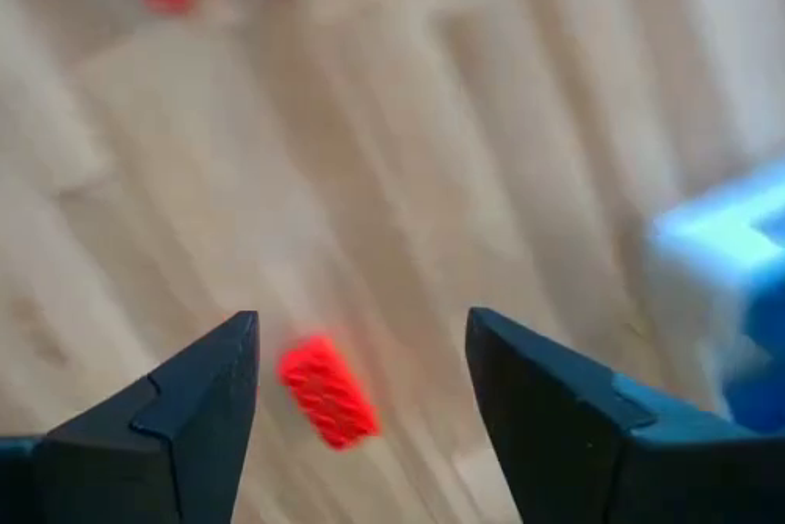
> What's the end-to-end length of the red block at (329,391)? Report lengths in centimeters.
7.0
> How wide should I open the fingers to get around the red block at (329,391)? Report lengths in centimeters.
3.7
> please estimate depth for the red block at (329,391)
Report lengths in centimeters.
29.1
